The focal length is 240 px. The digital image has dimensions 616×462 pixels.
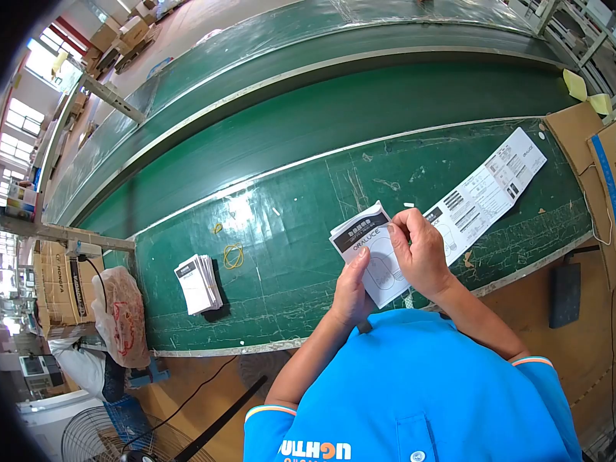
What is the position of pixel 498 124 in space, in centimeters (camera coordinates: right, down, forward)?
(52.3, -31.1, 45.4)

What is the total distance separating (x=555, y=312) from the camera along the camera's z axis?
0.725m

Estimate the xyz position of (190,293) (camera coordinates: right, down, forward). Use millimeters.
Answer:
(-297, 153, 526)

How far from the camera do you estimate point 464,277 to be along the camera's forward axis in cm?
43.1

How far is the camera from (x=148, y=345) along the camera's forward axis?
61.7cm

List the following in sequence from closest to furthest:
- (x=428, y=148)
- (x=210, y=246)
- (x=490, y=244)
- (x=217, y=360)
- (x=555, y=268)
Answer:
(x=490, y=244), (x=428, y=148), (x=210, y=246), (x=555, y=268), (x=217, y=360)

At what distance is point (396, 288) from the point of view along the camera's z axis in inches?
11.80

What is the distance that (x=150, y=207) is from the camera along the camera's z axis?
0.682 meters

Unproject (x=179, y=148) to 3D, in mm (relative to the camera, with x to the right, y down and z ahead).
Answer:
(-442, -275, 681)

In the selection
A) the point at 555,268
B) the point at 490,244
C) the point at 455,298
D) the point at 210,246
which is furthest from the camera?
the point at 555,268

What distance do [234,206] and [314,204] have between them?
0.695ft

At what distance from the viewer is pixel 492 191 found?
420mm

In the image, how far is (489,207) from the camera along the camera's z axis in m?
0.428

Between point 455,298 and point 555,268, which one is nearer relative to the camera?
point 455,298

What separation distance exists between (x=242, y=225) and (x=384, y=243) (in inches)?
15.08

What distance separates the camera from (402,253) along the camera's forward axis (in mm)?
273

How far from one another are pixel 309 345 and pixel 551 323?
150.2 cm

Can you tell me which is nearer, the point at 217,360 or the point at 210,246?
the point at 210,246

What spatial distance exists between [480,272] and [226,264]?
2.010ft

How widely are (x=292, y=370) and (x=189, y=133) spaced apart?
2.405 ft

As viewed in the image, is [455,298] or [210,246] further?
[210,246]

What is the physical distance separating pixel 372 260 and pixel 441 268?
0.091 metres

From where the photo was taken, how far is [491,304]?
42.74 inches
